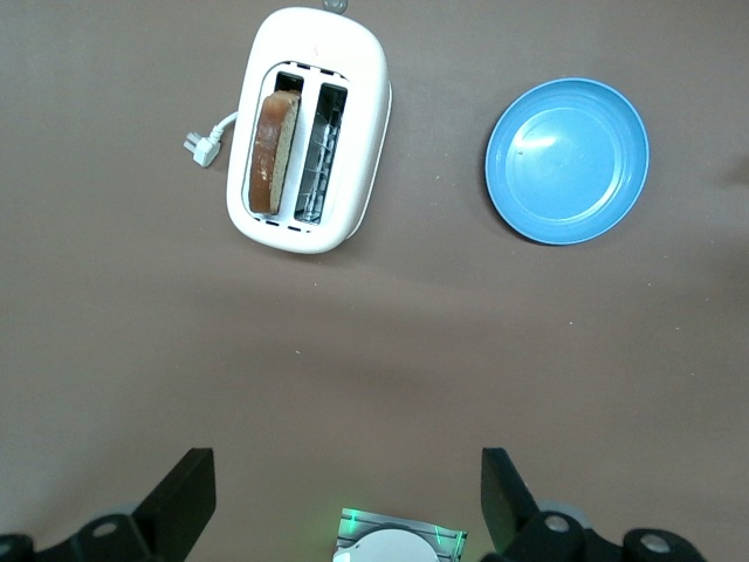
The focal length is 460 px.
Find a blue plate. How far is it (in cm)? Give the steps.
Pixel: (568, 155)
Edges: (567, 79), (567, 244)
Apparent span = 244 − 79 = 165 px
Physical span ≈ 19.8 cm
Depth = focal length × physical span / apparent span = 460 × 19.8 / 165 = 55.2 cm
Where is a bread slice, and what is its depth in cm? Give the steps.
Pixel: (276, 122)
Edges: (258, 212), (283, 91)
Apparent span = √((283 − 258)² + (212 − 91)²) = 124 px
Physical span ≈ 10.4 cm
Depth = focal length × physical span / apparent span = 460 × 10.4 / 124 = 38.6 cm
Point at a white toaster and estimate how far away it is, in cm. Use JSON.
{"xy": [316, 53], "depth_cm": 40.3}
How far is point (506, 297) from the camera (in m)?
0.61
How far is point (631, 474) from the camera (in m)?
0.67
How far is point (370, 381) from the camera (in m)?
0.64
